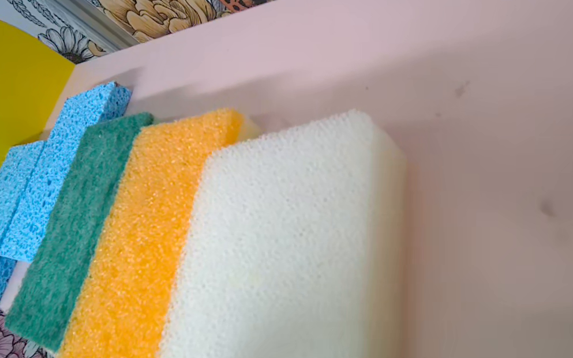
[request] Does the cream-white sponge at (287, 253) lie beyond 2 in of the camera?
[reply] yes
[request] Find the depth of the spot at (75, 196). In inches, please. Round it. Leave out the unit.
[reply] 9
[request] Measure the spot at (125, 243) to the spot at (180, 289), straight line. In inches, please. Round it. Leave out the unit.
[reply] 2
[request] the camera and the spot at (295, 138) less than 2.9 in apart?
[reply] no
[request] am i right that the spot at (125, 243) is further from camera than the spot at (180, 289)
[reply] yes
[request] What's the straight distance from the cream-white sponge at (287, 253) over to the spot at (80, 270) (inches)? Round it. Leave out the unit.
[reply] 5
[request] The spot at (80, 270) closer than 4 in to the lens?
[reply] no
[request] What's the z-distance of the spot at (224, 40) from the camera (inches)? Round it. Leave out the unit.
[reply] 9
